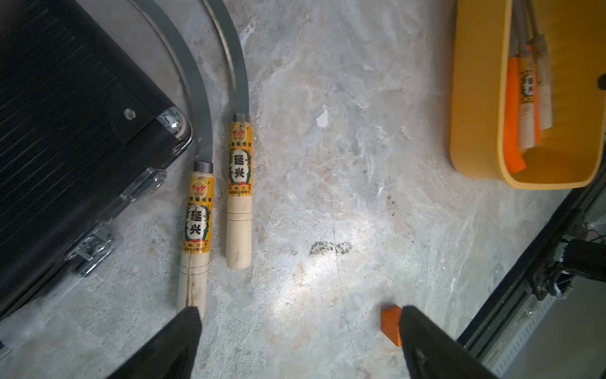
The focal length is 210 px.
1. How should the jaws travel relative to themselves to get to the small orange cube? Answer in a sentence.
The move is 12.3 centimeters to the right, 17.7 centimeters down and 12.3 centimeters forward.
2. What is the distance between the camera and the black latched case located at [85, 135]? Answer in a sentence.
I'd say 12.4 centimeters.
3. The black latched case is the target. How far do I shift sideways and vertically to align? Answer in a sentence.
Shift 12.5 centimeters to the left and 6.1 centimeters up.
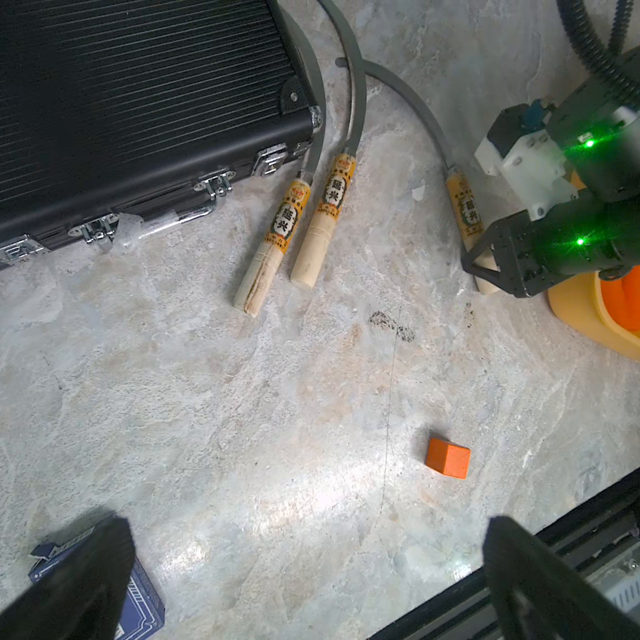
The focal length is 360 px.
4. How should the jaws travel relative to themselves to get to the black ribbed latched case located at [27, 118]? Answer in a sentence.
The move is 18.1 centimeters to the left, 9.6 centimeters up and 20.2 centimeters forward.
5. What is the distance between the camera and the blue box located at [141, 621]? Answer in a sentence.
I'd say 28.1 centimeters.
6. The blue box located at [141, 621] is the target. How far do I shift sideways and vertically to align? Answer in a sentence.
Shift 13.0 centimeters to the left and 23.2 centimeters down.
